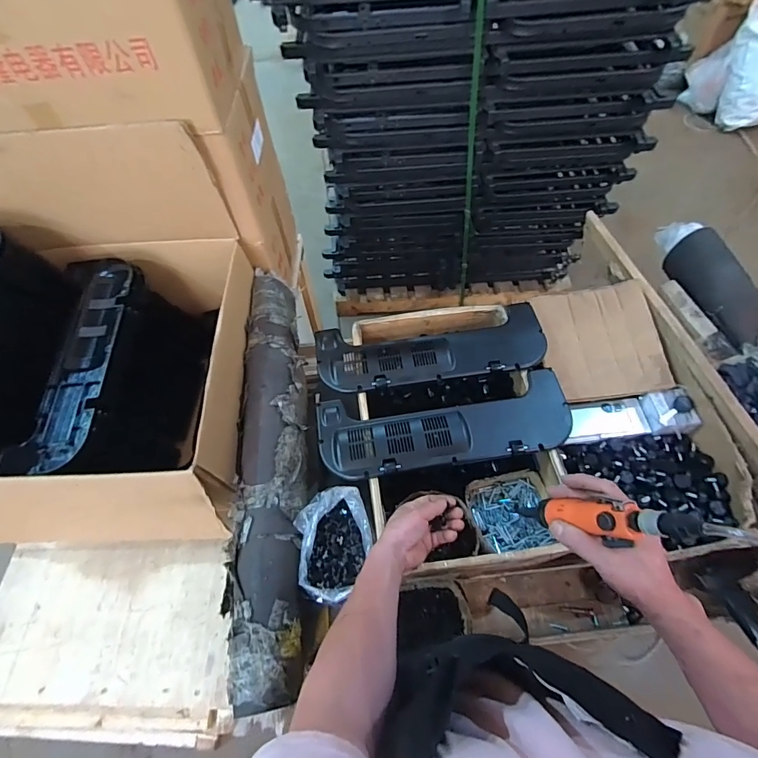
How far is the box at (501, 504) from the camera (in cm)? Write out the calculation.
Edge pixels: (466, 505), (545, 489)
Actual size across the line of sight: about 16.0 cm
Size in the image = sqrt((545 - 466)^2 + (505 - 489)^2) = 81 px
Focal length: about 420 px
Distance = focal length * actual size / size in the image = 420 * 16.0 / 81 = 83.0 cm
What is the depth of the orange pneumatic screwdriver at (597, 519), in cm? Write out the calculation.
Edge pixels: (515, 511), (703, 534)
Actual size across the line of sight: about 21.1 cm
Size in the image = sqrt((703 - 515)^2 + (534 - 511)^2) = 189 px
Distance = focal length * actual size / size in the image = 420 * 21.1 / 189 = 46.9 cm
